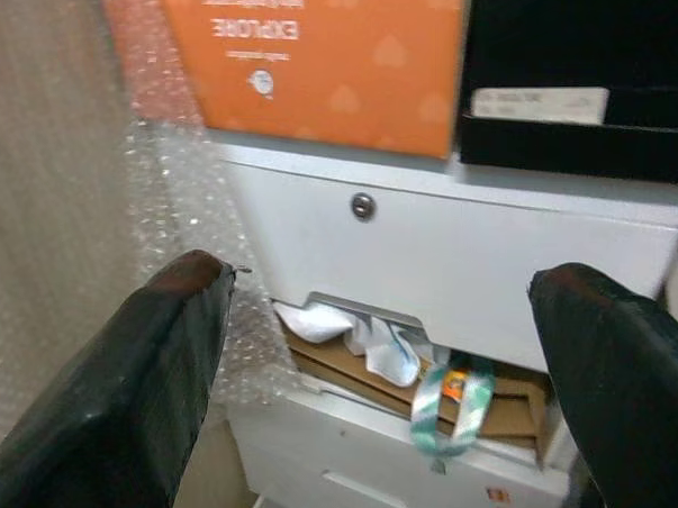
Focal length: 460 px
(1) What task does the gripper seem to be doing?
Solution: It seems to be reaching towards a partly open drawer, perhaps to open or close it or to take something out.
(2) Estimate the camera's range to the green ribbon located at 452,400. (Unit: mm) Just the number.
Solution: 437
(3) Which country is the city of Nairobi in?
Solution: Kenya
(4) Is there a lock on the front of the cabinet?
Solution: Yes, there is a round metal lock on the front.
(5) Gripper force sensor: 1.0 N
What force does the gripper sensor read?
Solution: 1.0 N
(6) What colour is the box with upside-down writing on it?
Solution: Orange
